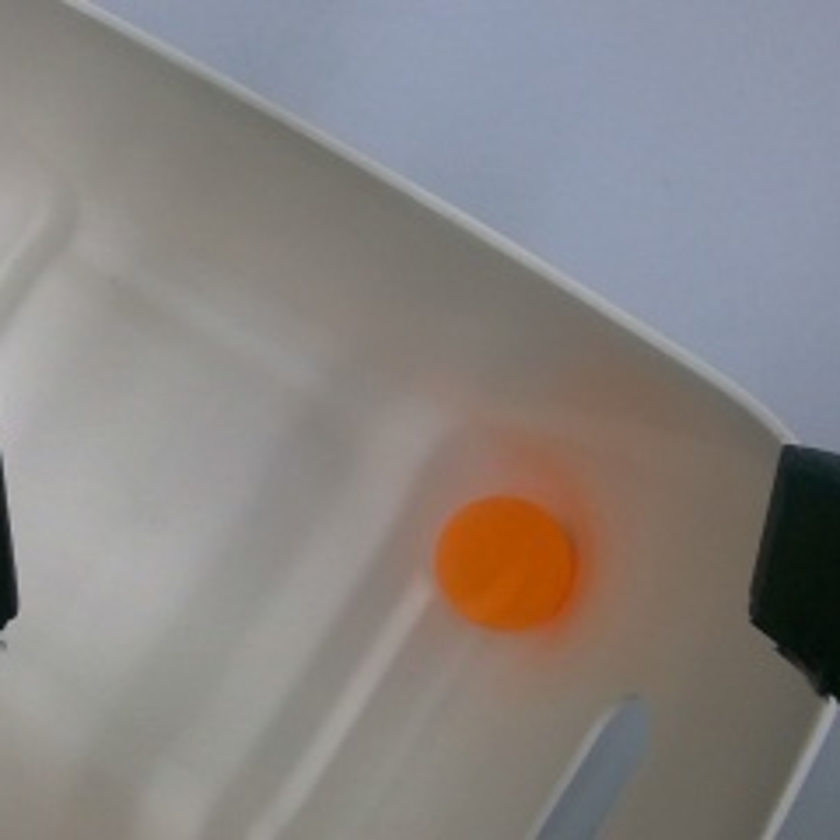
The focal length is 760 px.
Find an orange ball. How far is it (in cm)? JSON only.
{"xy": [509, 565], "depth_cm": 24.7}
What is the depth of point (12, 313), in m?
0.27
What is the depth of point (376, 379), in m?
0.26
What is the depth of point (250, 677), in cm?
25.6
